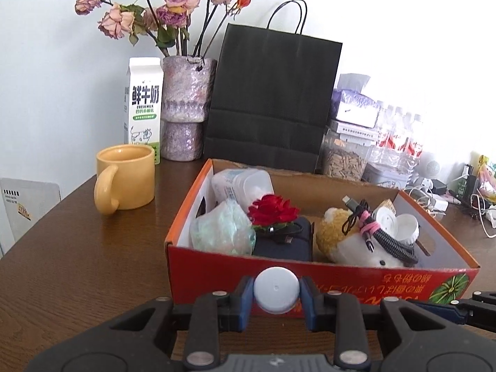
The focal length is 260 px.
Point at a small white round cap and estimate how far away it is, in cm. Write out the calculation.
Position in the image: (275, 287)
Edge pixels: (276, 266), (276, 314)
Size in pixels = 314 - 266 = 48 px
Actual size ~ 2.4 cm
Distance = focal length * actual size / size in pixels = 260 * 2.4 / 48 = 13.0 cm
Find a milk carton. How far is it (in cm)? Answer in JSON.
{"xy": [142, 102], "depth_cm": 43.1}
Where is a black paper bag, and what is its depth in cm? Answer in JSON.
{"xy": [271, 102], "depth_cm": 51.1}
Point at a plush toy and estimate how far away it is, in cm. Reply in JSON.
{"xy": [335, 229], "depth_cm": 28.2}
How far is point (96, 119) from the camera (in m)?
0.569
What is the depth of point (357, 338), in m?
0.067
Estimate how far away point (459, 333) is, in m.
0.059
